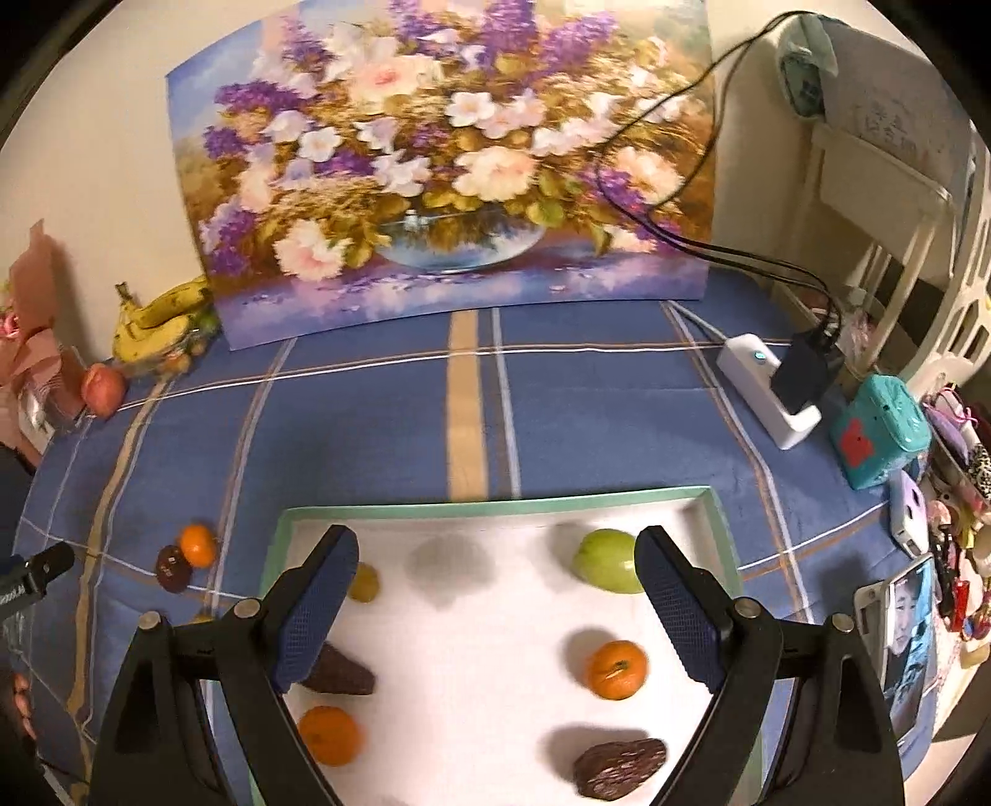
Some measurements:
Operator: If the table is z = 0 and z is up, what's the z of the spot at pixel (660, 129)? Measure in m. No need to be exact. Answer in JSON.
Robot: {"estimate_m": 0.19}
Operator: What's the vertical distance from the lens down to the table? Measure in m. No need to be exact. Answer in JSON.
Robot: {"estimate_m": 0.23}
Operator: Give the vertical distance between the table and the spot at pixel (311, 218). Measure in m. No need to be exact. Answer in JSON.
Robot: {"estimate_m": 0.12}
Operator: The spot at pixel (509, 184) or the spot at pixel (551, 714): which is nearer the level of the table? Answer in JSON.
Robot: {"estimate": "spot at pixel (551, 714)"}
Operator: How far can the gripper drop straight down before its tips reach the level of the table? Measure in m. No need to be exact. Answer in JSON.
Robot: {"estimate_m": 0.11}
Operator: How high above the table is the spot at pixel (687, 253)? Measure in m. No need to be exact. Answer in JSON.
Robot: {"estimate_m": 0.06}
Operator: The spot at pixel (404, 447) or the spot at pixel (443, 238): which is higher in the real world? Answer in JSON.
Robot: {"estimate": "spot at pixel (443, 238)"}
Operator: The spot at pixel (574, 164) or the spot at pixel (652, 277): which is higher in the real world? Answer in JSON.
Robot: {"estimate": "spot at pixel (574, 164)"}
